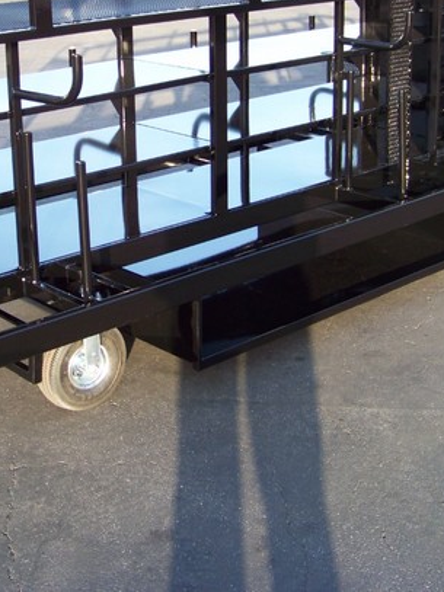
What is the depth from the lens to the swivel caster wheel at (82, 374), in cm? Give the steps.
Opposite edges: (40, 369), (125, 369)
Real size across the line of sight: about 25.2 cm
Size in the image = 125 - 40 = 85 px
Focal length: about 1060 px
Depth = focal length * real size / size in the image = 1060 * 25.2 / 85 = 314.3 cm
